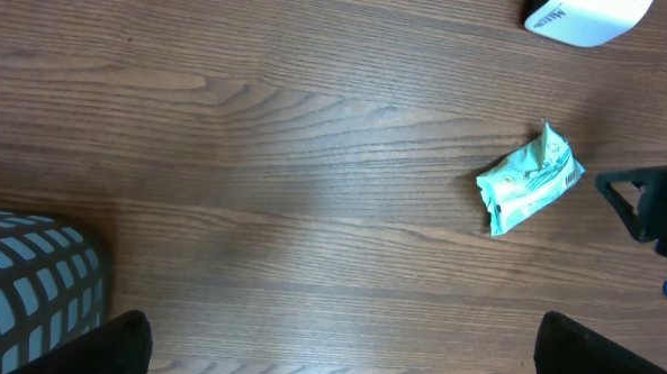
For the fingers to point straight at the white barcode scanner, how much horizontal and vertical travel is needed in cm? 23.0 cm right, then 7.5 cm up.
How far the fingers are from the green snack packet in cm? 35.8 cm.
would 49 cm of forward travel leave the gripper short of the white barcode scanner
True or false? False.
